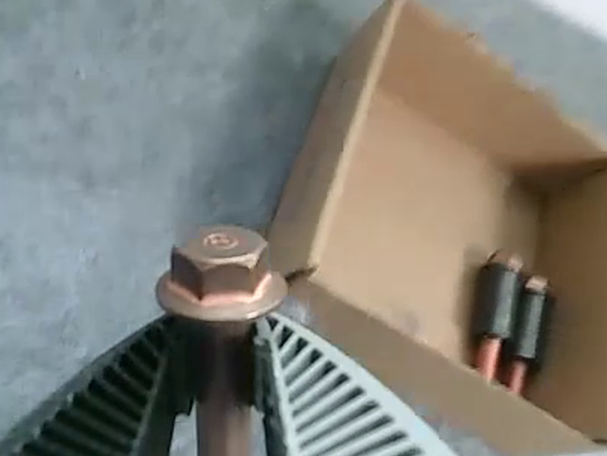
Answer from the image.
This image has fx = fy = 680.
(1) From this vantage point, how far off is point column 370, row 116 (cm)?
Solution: 35.2
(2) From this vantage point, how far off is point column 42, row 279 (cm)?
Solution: 24.0
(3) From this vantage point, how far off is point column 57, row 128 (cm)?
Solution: 26.7
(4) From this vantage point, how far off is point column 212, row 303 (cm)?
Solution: 11.1
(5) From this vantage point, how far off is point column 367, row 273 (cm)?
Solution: 31.2
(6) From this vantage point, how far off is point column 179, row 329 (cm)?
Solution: 11.7
